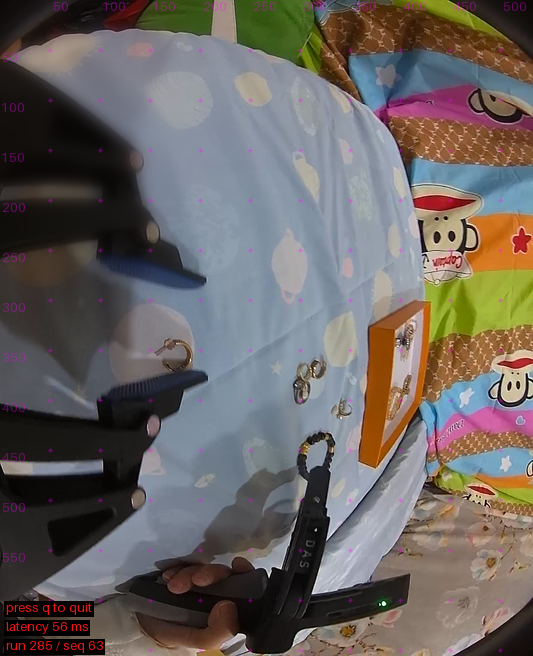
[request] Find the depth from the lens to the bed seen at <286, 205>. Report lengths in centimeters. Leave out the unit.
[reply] 16.4
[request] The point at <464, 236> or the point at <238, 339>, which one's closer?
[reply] point at <238, 339>
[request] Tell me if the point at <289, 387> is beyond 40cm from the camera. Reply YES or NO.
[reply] NO
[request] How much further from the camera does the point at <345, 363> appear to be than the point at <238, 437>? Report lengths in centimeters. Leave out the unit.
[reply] 7.2
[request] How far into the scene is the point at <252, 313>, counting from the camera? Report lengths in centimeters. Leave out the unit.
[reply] 15.8
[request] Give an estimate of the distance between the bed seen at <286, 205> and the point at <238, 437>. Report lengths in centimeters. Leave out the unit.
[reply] 16.5
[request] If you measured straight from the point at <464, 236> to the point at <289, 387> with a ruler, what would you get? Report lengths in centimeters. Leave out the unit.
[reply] 48.5
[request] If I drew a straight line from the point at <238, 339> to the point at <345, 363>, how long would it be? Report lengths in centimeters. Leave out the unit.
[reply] 12.7
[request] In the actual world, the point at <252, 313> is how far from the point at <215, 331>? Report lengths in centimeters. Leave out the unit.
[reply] 2.8
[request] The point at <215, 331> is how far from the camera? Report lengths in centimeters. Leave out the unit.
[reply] 14.2
